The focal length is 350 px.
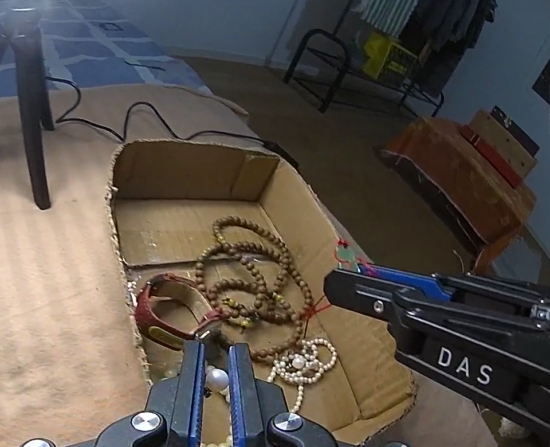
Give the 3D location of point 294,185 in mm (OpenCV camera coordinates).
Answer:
(19, -36, 335)

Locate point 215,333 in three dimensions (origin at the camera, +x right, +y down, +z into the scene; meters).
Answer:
(-0.040, 0.075, 0.233)

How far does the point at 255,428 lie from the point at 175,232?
0.772 feet

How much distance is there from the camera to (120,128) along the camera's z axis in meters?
0.389

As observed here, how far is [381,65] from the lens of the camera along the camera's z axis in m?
1.873

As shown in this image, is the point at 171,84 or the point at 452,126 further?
the point at 452,126

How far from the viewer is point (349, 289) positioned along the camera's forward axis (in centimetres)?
16.6

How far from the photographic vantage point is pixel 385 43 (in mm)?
1818

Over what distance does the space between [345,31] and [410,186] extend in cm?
116.4

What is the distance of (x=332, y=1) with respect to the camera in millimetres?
1887

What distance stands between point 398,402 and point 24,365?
0.254m

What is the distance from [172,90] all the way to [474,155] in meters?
1.484

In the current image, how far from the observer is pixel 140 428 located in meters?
0.069

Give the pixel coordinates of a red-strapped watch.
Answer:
(164, 317)

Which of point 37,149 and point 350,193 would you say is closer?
point 37,149

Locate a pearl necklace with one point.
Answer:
[304,363]

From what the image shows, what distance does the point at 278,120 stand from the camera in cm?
146.0

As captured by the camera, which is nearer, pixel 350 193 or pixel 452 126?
pixel 350 193

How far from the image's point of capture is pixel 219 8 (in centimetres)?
156.0

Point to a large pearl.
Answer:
[217, 377]
